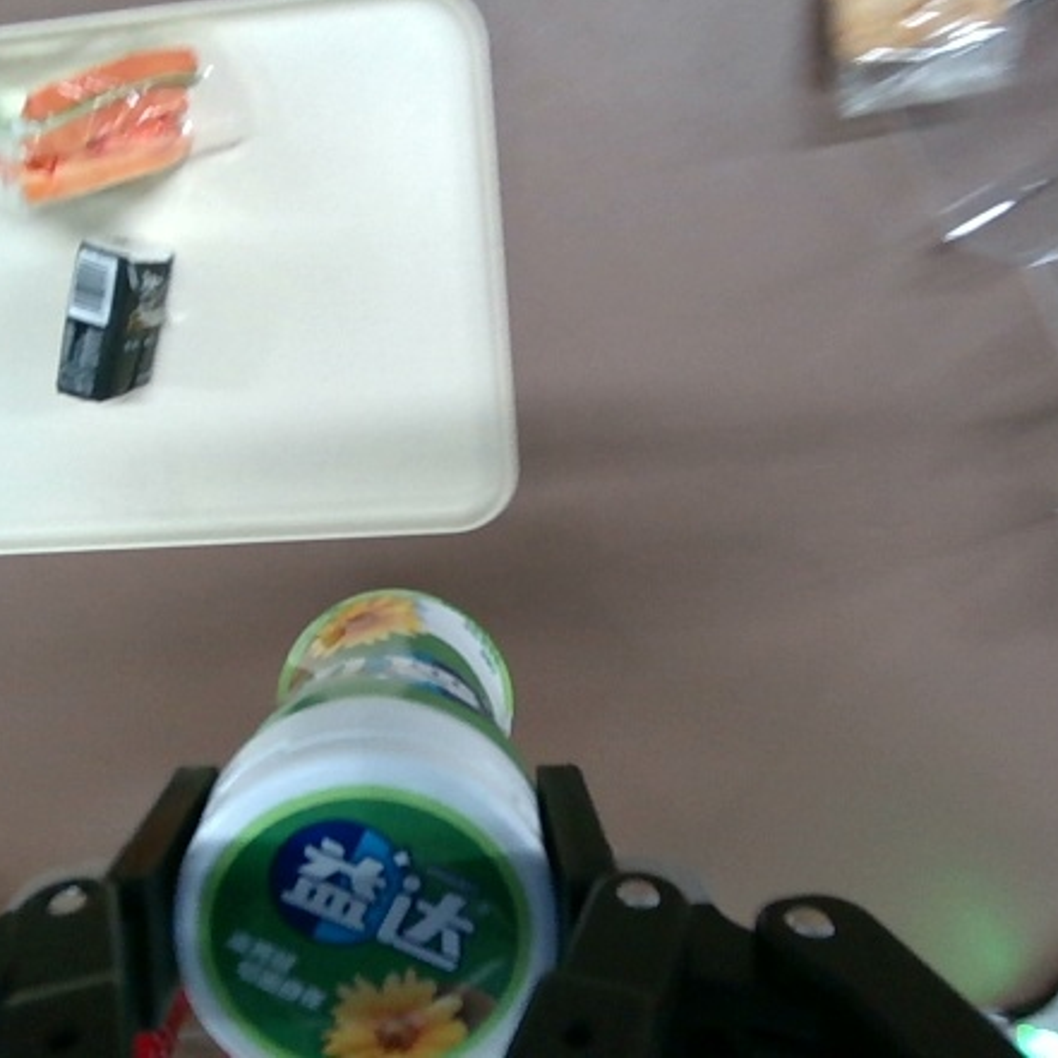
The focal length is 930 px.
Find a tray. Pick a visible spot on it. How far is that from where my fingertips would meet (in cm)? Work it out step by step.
Where the fingertips would meet: pixel (384, 801), depth ≈ 15.5 cm
Tray: pixel (327, 399), depth ≈ 48.4 cm
Ahead = object depth − fingertip depth = 48.4 − 15.5 = 32.9 cm
Right of the fingertips ≈ -5.0 cm
Down from the fingertips ≈ -9.7 cm
Distance = √(ahead² + right² + down²) = √(32.9² + (-5.0)² + (-9.7)²) = 34.7 cm
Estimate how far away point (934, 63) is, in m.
0.368
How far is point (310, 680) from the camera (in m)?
0.158
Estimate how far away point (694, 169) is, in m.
0.434
